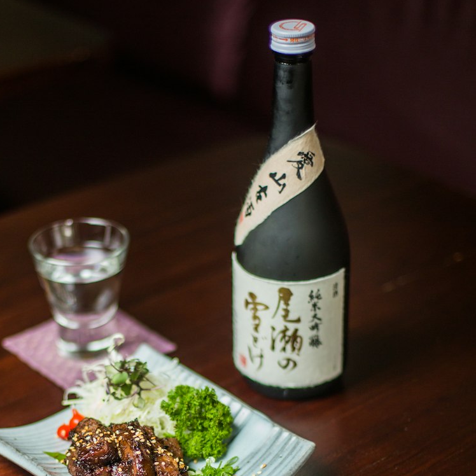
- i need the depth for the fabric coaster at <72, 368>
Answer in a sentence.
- Measured from the camera, the fabric coaster at <72, 368> is 1073 mm away.
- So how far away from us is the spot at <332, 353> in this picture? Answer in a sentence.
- From the look of it, the spot at <332, 353> is 989 mm from the camera.
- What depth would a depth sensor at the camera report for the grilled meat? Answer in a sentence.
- The grilled meat lies at roughly 895 mm from the camera.
